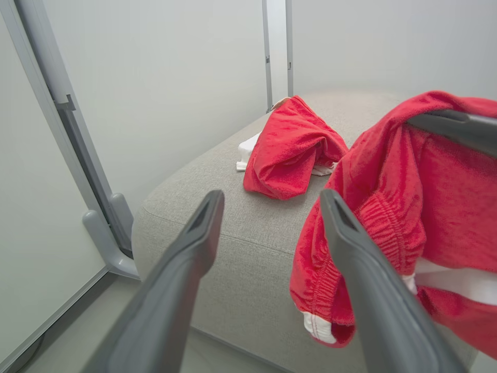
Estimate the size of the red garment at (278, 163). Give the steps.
Actual size ≈ 15.5 cm
Endpoints: (253, 190), (321, 119)
Apparent size = √((321 − 253)² + (190 − 119)²) = 98 px
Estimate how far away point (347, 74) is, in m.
1.19
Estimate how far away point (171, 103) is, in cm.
80.8
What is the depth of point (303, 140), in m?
0.35
